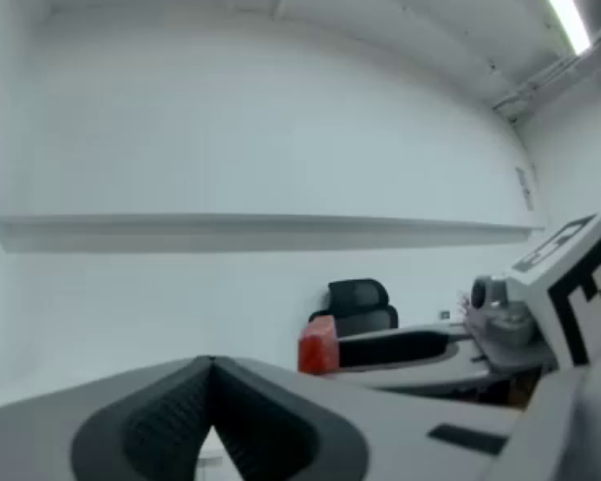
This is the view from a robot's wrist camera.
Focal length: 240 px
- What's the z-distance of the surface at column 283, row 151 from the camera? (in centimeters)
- I'd say 120.8 centimeters.
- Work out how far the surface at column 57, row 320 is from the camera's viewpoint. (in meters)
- Approximately 0.711 meters.
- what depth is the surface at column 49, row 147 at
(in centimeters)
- Its depth is about 68.5 centimeters.
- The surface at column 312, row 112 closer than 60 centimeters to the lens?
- no
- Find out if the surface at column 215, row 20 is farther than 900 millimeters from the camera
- yes
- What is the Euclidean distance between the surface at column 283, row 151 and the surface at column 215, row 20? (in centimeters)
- Best guess: 112.1 centimeters.
